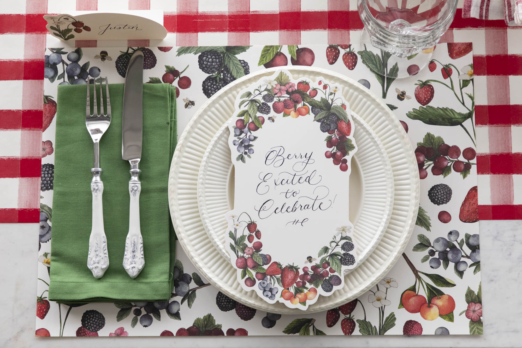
Find the true width of the silver dinner knife @ x=134, y=159.

1.8 centimeters.

Which of these two is the bigger thing: the berry-patterned placemat @ x=415, y=275, the silver fork @ x=96, y=182?
(a) the berry-patterned placemat
(b) the silver fork

(a)

How far does the green cloth napkin @ x=113, y=199 extend at its longest?
(a) 22.9 centimeters
(b) 10.8 centimeters

(a)

How far off is the silver fork @ x=96, y=182 from whoever took this picture?
(a) 16.3 centimeters
(b) 77.9 centimeters
(c) 27.4 centimeters
(d) 46.2 centimeters

(d)

will need to grip the scalloped berry-bordered card @ x=291, y=189, how wide is it
(a) 11.4 centimeters
(b) 16.8 centimeters
(c) 5.2 centimeters
(d) 7.7 centimeters

(a)

Could you tell me the width of the green cloth napkin @ x=113, y=199?
(a) 12.1 centimeters
(b) 6.0 centimeters

(a)

What depth would a depth sensor at the camera report for the silver dinner knife @ x=134, y=159?
(a) 10.6 centimeters
(b) 97.2 centimeters
(c) 46.5 centimeters
(d) 22.3 centimeters

(c)

